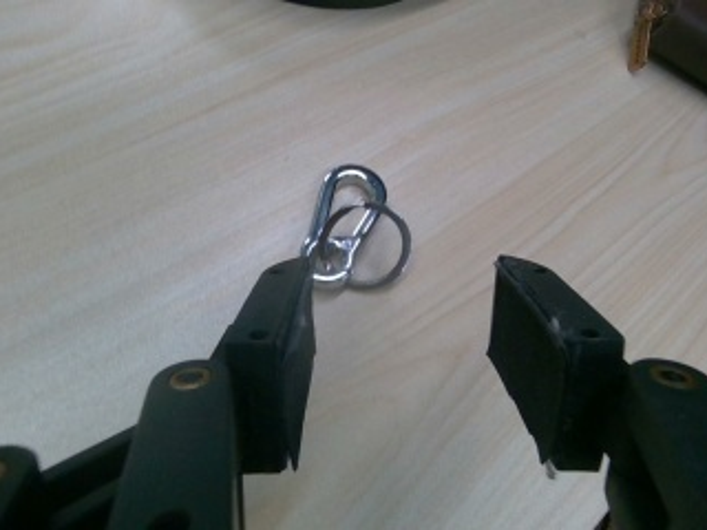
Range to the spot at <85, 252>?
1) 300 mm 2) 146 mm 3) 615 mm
2)
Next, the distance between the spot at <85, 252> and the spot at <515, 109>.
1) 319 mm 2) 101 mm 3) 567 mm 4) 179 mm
4)
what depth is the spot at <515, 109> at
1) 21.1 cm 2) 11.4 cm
1)
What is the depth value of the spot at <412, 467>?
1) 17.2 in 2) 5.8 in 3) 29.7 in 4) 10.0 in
2)
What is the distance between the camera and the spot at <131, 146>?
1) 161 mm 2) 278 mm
1)
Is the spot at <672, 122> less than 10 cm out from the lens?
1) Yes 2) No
2)
